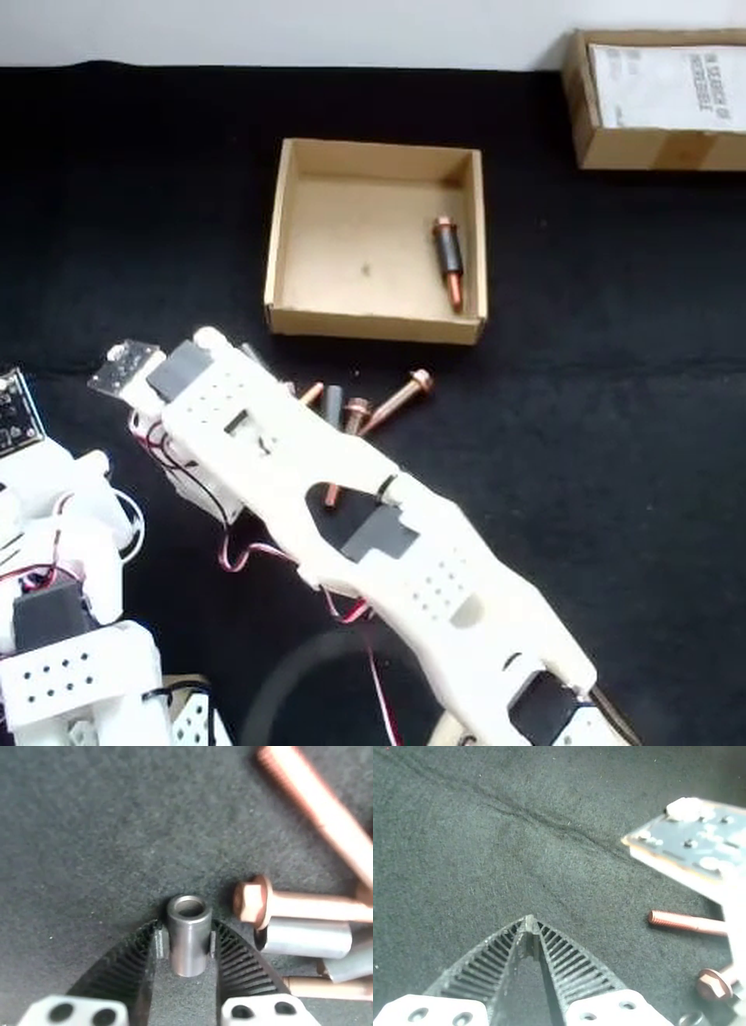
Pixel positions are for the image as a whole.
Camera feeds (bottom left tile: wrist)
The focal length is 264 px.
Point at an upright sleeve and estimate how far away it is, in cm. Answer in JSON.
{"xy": [187, 941], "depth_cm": 11.2}
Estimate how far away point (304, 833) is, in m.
0.101
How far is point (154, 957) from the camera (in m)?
0.111
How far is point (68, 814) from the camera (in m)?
0.102
